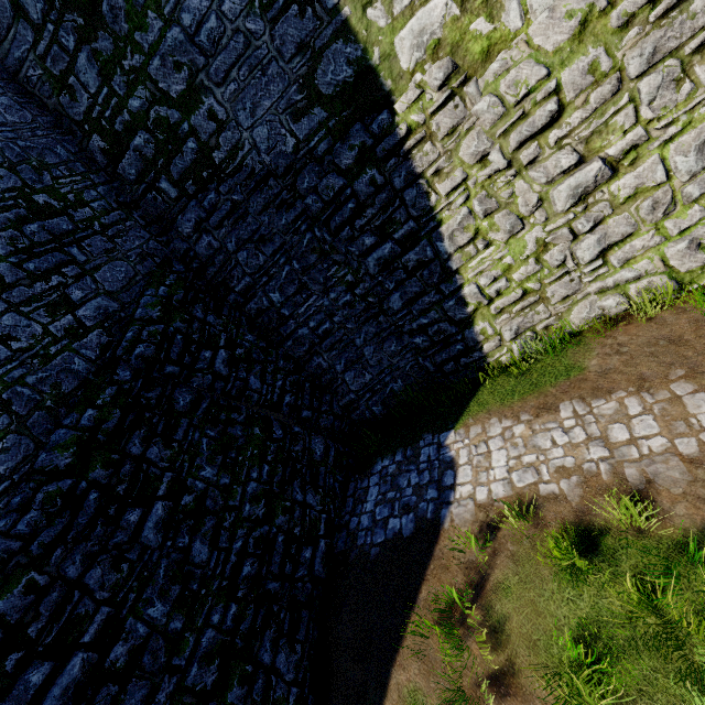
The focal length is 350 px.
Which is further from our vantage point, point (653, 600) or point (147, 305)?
point (147, 305)

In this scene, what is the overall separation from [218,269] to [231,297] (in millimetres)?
731

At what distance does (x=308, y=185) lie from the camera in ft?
24.3

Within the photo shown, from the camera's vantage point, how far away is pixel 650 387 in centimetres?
535

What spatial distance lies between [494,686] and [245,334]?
740 centimetres

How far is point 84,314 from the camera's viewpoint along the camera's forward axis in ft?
21.2

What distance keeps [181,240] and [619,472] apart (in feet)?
31.3

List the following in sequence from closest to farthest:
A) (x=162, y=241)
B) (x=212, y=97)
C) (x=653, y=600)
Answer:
(x=653, y=600) → (x=212, y=97) → (x=162, y=241)

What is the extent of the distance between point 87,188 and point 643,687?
1181cm

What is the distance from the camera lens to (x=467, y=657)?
416cm

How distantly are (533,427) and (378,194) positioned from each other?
5272 millimetres

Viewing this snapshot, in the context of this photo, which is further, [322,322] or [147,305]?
[322,322]

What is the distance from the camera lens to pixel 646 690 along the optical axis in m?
3.54

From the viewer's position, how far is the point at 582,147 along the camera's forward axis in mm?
5879

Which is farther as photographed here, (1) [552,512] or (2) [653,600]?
(1) [552,512]

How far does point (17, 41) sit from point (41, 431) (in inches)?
307

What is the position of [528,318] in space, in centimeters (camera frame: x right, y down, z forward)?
(364, -70, 729)

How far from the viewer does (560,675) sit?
377 centimetres

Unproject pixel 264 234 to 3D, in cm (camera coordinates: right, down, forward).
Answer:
(-201, -271, 808)

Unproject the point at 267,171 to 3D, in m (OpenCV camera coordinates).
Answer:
(-1.82, -3.86, 7.52)

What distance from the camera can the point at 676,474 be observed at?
4379 millimetres

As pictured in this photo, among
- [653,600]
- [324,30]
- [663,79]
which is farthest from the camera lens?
[324,30]

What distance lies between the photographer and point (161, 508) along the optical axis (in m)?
5.53
